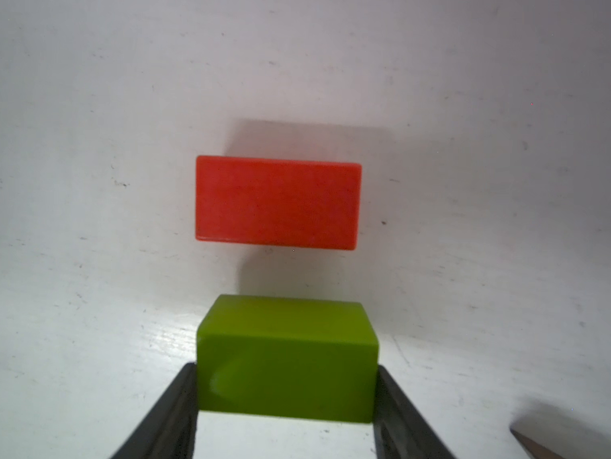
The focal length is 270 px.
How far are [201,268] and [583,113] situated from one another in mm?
181

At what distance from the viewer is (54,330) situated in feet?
0.40

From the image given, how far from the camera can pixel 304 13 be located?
115 mm

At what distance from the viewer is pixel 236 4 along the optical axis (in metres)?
0.11

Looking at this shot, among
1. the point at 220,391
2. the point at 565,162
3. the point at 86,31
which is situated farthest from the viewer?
the point at 565,162

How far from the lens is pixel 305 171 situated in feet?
0.31

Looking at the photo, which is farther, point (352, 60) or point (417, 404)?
point (417, 404)

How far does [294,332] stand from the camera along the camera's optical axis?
9.0cm

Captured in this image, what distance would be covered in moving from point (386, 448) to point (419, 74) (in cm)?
13.2

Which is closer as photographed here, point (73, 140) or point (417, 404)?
point (73, 140)

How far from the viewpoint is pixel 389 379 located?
0.09 meters

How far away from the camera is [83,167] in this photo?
4.53 inches

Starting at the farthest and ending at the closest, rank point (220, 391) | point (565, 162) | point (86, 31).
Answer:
point (565, 162) > point (86, 31) > point (220, 391)

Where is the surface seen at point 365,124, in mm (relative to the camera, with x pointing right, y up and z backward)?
(26, 43, -122)

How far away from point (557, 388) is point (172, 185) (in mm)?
201

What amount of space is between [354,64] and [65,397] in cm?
20.5

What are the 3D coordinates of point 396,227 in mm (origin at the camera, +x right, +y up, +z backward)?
(41, 1, -128)

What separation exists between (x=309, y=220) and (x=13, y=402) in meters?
0.18

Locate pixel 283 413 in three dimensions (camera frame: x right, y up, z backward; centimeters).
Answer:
(-0.8, -5.7, -9.0)

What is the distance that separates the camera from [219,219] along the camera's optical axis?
95 mm

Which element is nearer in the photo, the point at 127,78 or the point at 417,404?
the point at 127,78

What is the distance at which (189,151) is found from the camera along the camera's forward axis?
0.12 metres

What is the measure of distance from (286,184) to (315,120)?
40 millimetres
